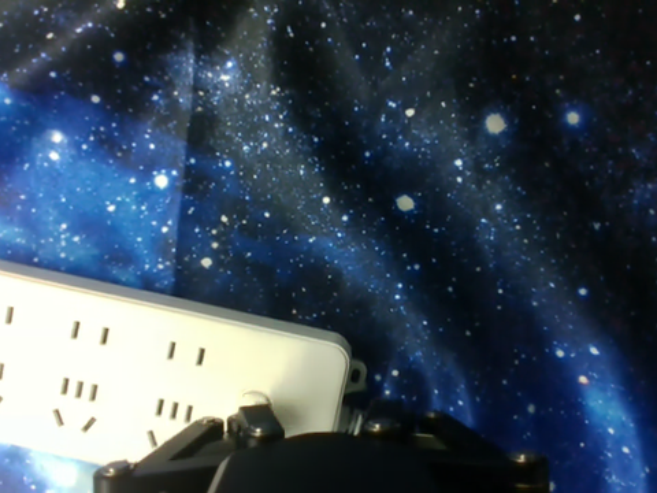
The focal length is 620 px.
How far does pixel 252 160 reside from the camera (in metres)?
0.284

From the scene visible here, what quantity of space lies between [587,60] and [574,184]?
5.5cm

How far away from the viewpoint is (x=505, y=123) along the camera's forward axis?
27.6 centimetres

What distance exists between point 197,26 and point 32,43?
0.247 ft

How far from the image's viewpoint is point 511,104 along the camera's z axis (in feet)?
0.905

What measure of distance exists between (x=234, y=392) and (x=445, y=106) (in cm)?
15.6

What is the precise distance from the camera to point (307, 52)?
0.280m

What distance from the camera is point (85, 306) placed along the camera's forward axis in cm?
26.5

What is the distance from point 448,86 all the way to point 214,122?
0.108m

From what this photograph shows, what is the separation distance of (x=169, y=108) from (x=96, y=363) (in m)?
0.117

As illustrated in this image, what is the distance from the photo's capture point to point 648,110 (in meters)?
0.275

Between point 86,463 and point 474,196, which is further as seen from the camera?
point 86,463

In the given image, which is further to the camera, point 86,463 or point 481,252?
point 86,463

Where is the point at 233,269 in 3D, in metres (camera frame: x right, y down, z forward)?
(-0.044, 0.011, 0.289)

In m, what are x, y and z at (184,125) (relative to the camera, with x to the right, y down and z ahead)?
(-0.066, -0.056, 0.285)

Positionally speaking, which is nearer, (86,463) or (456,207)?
(456,207)

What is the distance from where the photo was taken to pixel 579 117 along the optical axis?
0.904ft

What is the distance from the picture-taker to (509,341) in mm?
282

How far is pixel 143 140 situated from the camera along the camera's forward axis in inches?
11.26

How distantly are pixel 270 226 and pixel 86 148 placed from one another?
92mm

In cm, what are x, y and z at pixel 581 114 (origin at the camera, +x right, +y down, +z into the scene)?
(11.3, -5.9, 27.5)
